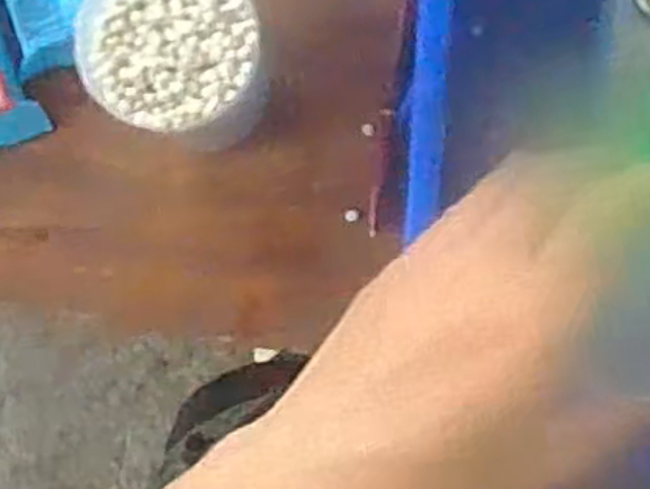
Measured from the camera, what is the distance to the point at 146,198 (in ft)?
1.349

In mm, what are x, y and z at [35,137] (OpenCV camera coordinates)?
(-129, -48, 415)

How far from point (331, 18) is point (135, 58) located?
0.439 feet

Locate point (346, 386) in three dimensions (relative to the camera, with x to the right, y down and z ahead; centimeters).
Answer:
(0.5, 3.8, 26.2)

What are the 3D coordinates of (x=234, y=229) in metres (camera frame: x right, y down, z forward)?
(-0.040, -0.007, 0.414)

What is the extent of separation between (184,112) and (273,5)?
11.6cm

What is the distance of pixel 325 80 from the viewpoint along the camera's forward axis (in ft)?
1.437

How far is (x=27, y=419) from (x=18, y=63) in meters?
1.013

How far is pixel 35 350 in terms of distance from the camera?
4.300 feet

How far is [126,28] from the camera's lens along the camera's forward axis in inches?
13.03

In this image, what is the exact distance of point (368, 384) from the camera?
0.259m

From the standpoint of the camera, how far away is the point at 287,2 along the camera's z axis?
42.9 cm

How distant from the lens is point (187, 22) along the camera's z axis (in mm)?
329

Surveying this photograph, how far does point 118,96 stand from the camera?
0.333 meters

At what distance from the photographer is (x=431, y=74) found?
320mm
